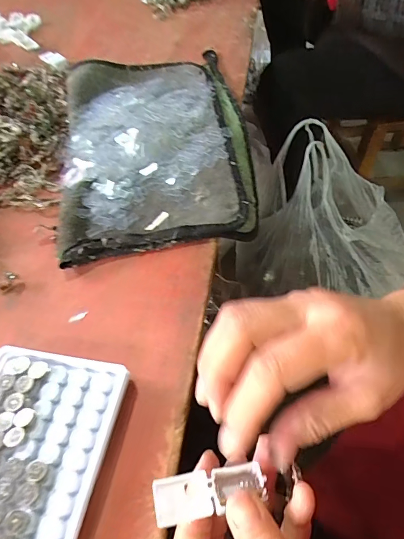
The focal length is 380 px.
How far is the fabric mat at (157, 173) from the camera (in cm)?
40.7
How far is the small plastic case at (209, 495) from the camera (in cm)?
19.1
